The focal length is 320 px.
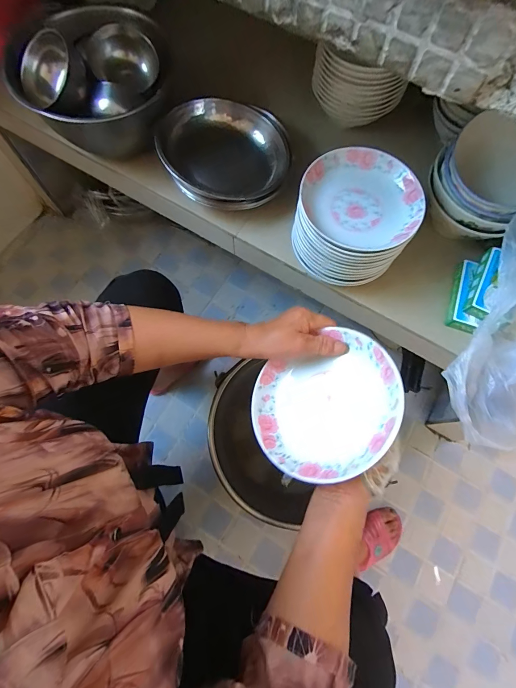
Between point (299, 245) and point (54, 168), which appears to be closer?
point (299, 245)

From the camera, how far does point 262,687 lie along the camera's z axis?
0.918ft

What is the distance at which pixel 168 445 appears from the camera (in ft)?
2.72

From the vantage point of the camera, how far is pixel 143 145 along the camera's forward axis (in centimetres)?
58.9

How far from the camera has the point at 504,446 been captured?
1.461 ft

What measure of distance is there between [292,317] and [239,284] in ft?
2.02

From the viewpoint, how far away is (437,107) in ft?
1.90

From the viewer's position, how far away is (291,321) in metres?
0.38

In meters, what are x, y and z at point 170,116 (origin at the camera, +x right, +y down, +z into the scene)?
(-0.155, -0.404, 0.566)

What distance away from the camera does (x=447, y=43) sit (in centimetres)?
22.9

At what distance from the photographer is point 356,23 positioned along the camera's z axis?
0.814 ft

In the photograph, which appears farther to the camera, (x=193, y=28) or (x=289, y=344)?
(x=193, y=28)

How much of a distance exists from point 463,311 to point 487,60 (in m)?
0.36

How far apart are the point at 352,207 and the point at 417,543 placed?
801 mm

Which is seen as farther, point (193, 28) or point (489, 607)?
point (489, 607)

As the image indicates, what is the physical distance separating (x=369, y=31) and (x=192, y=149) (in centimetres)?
42.9

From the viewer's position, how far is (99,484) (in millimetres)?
290

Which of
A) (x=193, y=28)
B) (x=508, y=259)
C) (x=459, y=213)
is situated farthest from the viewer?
(x=193, y=28)

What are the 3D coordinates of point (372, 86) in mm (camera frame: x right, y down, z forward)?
(203, -459, 568)

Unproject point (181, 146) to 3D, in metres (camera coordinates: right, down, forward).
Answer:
(-0.143, -0.369, 0.595)

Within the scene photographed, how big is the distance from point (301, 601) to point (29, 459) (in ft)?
0.92

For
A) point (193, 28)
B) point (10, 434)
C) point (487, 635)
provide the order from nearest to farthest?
point (10, 434)
point (193, 28)
point (487, 635)

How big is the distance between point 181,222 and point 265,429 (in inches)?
18.33
